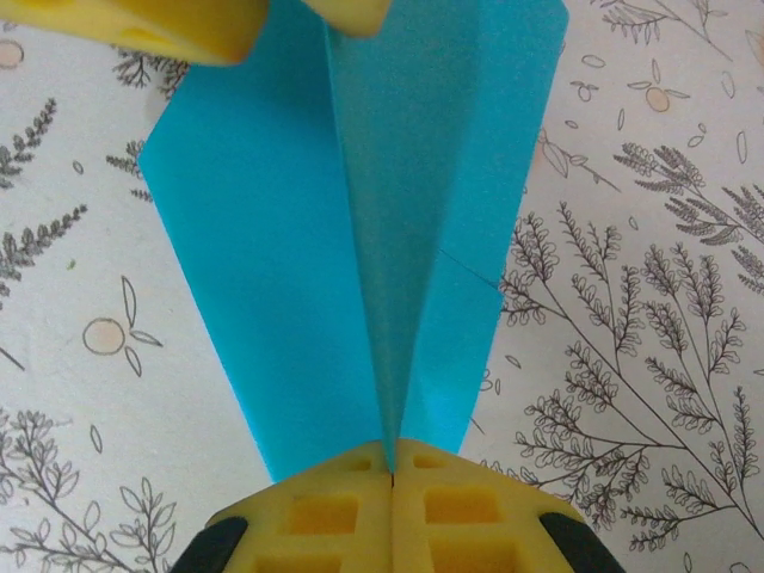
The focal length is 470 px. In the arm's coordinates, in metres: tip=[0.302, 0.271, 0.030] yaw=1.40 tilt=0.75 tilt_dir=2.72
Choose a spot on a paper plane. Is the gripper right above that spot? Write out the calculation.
Paper plane: pixel (358, 239)
Where the gripper would land: (374, 457)
Error right in the picture ≈ -0.006 m
Error up in the picture ≈ 0.051 m
Picture right, in the arm's axes = (cos(yaw), sin(yaw)) = (cos(1.40), sin(1.40)) = (0.170, 0.985)
Picture up, in the arm's axes = (-sin(yaw), cos(yaw)) = (-0.985, 0.170)
Move = error right * picture right + error up * picture up = -0.006 * (0.170, 0.985) + 0.051 * (-0.985, 0.170) = (-0.051, 0.003) m
Goal = tip + move = (0.302, 0.271) + (-0.051, 0.003) = (0.251, 0.274) m
Distance to move = sqrt((-0.051)^2 + 0.003^2) = 0.051 m
Lined up (within 0.02 m)? 0.051 >= 0.02, so no
